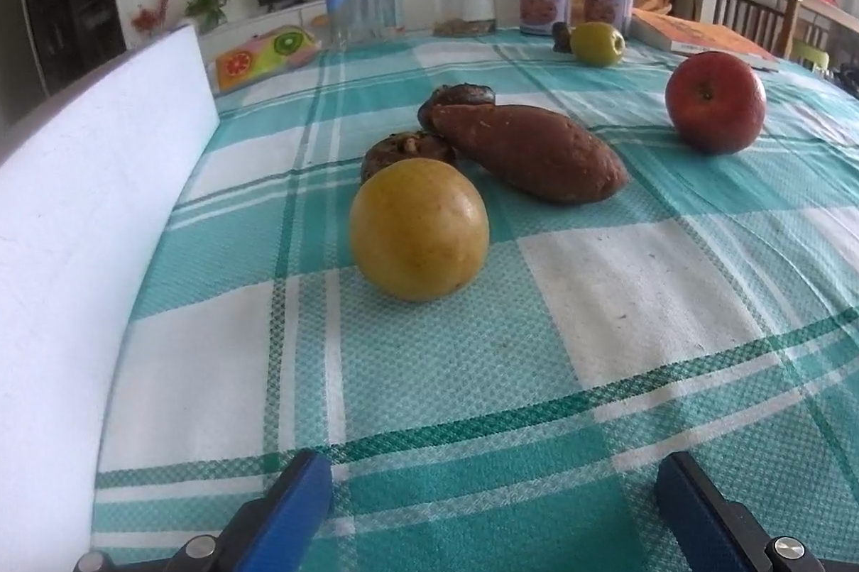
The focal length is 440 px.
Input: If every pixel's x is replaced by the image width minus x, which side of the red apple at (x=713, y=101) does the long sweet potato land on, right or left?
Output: Right
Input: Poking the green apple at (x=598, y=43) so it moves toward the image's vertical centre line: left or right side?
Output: Right
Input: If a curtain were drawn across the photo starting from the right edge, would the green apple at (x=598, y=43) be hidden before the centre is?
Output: Yes
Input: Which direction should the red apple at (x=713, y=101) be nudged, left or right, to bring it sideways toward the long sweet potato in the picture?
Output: Left
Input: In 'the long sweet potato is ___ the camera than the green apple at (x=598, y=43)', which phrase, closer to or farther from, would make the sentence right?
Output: Closer to
